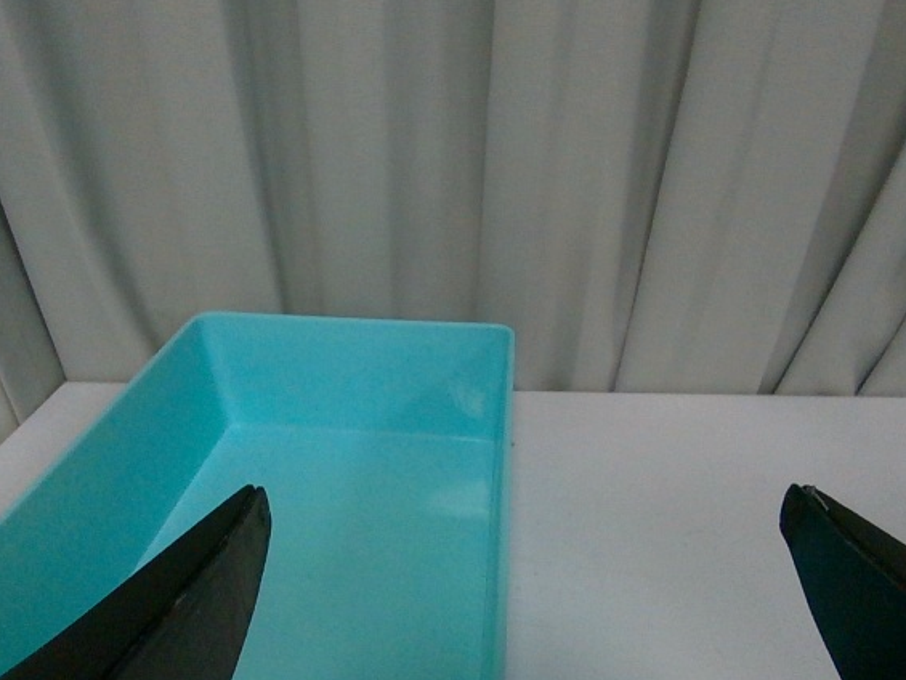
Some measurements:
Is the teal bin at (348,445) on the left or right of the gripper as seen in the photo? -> Confirmed: left.
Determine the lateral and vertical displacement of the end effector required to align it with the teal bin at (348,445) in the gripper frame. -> Move 9.6 centimeters left and 24.5 centimeters down.
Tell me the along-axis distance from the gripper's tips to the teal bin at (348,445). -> I'd say 32.6 centimeters.
